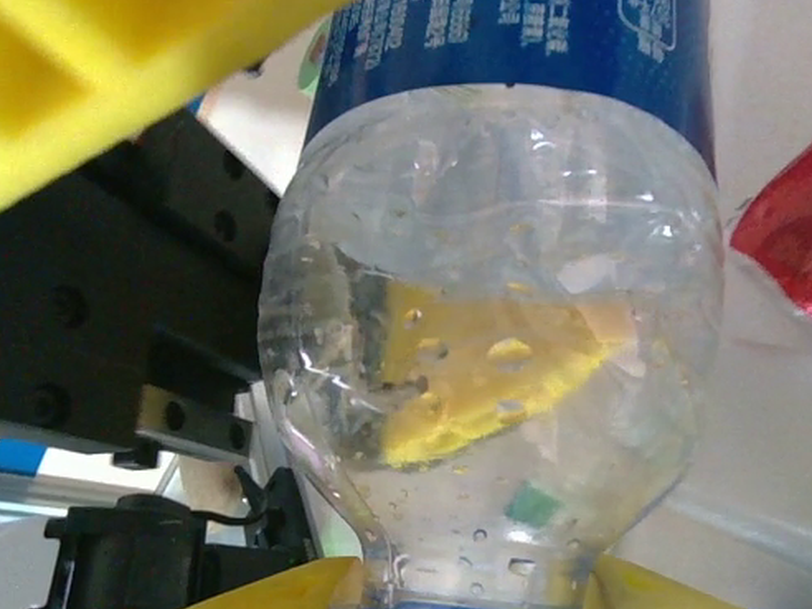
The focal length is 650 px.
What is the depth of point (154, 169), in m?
0.117
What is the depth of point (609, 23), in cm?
7.9
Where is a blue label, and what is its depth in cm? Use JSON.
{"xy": [616, 30], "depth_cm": 7.9}
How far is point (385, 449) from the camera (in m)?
0.072
